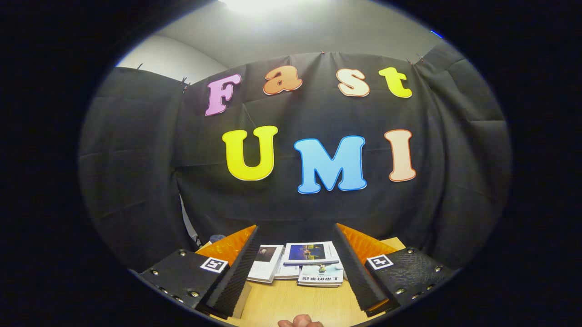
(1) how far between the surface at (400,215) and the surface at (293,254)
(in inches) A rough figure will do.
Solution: 26
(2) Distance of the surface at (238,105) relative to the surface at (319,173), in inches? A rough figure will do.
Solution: 28
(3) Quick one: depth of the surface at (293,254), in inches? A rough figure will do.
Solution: 22
